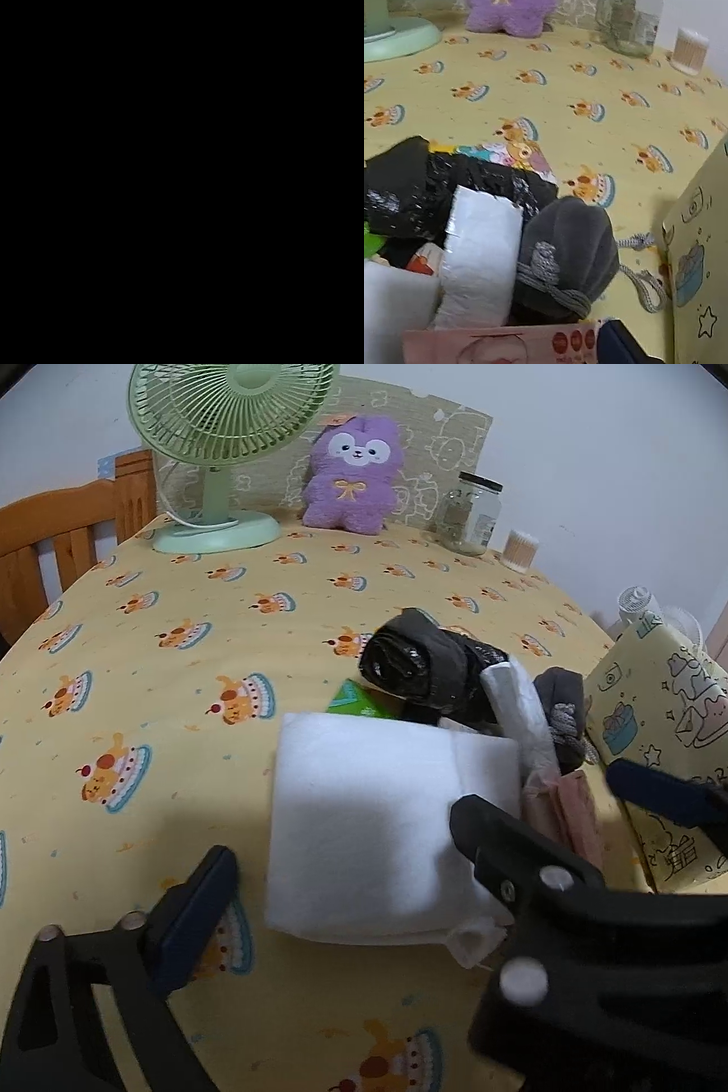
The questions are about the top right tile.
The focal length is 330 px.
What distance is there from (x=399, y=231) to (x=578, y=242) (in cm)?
7.5

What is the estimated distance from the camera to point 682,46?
0.48 metres

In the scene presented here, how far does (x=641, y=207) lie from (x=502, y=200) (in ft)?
0.42

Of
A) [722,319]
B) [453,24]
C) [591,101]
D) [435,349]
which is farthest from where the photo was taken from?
[453,24]

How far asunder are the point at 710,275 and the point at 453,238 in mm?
112

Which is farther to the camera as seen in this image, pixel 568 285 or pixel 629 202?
pixel 629 202

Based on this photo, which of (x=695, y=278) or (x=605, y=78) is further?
(x=605, y=78)

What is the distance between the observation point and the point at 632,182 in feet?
0.81

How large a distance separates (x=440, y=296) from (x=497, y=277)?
2.2 centimetres

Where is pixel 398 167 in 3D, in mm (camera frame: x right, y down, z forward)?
(-63, -8, 133)

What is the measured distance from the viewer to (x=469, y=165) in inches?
6.07

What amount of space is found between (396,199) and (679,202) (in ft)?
0.49

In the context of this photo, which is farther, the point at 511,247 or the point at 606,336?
the point at 511,247

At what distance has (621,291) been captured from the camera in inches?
6.85

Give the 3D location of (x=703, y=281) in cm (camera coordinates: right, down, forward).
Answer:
(7.5, 4.2, 13.7)

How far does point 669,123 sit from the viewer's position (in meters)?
0.34

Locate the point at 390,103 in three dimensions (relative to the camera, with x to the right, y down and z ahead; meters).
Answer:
(-0.143, -0.079, 0.286)

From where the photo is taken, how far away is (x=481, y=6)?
455mm

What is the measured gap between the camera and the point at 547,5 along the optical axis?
1.524ft

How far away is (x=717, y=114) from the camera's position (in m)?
0.40

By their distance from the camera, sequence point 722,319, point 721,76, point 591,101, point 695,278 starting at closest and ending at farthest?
point 722,319
point 695,278
point 591,101
point 721,76

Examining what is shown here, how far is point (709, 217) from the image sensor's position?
5.84 inches

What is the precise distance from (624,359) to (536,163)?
136mm
